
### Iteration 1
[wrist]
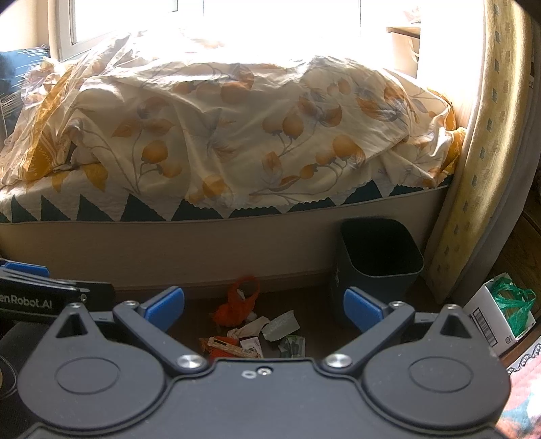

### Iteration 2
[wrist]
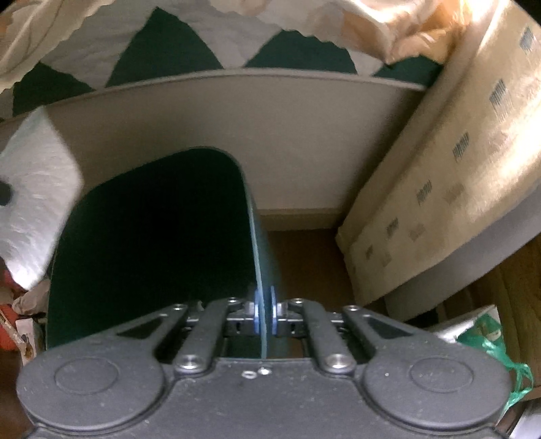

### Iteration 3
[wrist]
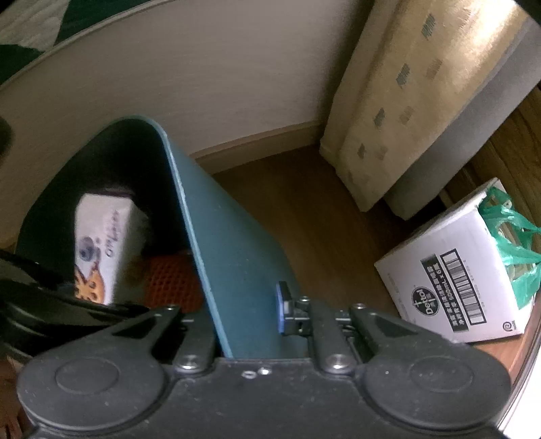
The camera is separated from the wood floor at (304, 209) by 490 mm.
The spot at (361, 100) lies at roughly 331 mm from the camera.
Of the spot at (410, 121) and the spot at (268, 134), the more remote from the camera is the spot at (268, 134).
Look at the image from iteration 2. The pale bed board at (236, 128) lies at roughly 338 mm from the camera.
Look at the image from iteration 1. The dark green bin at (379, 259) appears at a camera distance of 796 mm.
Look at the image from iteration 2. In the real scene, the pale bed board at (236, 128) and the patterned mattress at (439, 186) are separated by 293 mm, point to point.
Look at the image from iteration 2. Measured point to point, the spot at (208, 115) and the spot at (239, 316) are 289 mm apart.
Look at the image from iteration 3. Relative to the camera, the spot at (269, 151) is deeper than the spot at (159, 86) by 250 mm.
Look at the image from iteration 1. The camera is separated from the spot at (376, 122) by 530 mm.
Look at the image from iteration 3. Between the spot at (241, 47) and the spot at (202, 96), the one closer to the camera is the spot at (241, 47).
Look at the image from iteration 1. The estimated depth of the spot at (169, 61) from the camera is 449 mm.
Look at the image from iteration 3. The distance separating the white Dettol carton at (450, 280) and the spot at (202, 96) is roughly 443 mm.
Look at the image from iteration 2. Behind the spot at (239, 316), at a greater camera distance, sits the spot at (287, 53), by 129 mm.
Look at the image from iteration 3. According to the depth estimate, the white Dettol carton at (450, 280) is 286 mm from the camera.
